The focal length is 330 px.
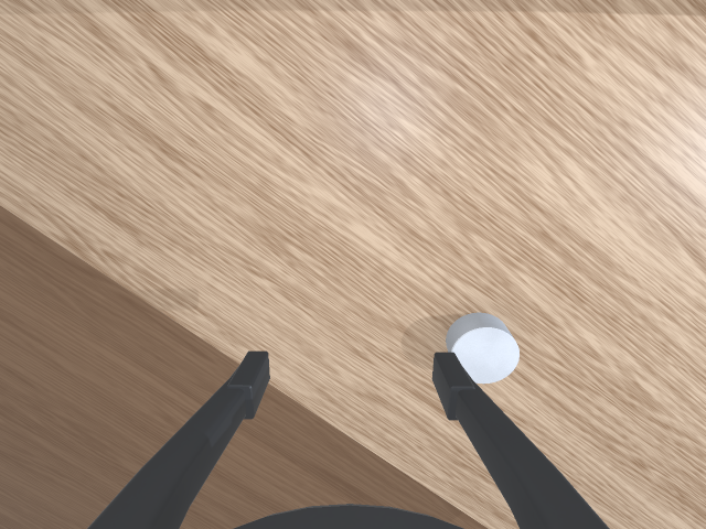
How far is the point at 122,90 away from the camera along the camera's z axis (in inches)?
9.45

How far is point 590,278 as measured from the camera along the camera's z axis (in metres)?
0.25

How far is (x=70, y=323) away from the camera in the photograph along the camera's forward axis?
3.583 ft

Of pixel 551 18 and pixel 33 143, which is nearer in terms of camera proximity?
pixel 551 18

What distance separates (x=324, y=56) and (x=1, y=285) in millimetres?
1434

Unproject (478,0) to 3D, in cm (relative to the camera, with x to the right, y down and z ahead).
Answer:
(7.6, -16.1, 20.0)

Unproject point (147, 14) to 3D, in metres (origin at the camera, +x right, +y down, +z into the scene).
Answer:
(-0.140, -0.170, 0.222)

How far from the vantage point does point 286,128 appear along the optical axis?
0.24 m

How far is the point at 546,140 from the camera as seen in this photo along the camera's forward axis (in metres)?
0.22

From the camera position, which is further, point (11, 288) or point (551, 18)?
point (11, 288)

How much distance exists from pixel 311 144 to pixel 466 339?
0.19 m

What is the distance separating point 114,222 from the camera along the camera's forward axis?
0.905 ft

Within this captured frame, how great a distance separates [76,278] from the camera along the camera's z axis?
1030mm

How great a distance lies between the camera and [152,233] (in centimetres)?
27.5

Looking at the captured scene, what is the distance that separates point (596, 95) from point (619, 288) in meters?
0.14

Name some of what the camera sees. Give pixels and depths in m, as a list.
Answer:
- cylinder (483,347): 0.249 m

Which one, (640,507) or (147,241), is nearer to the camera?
(147,241)

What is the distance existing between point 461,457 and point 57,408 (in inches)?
61.53
